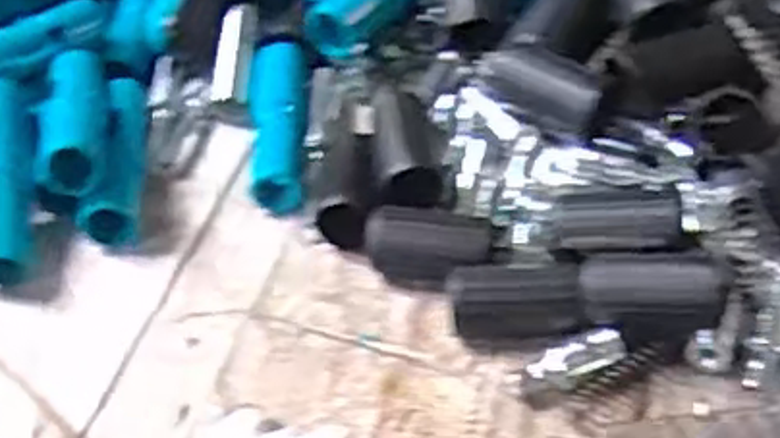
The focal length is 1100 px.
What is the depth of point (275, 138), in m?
0.621
